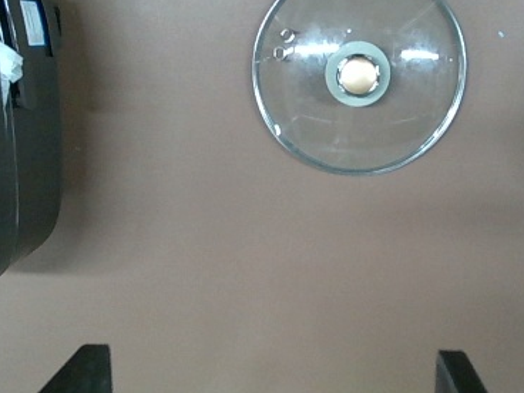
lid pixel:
(360, 66)
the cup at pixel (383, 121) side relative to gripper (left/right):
not found
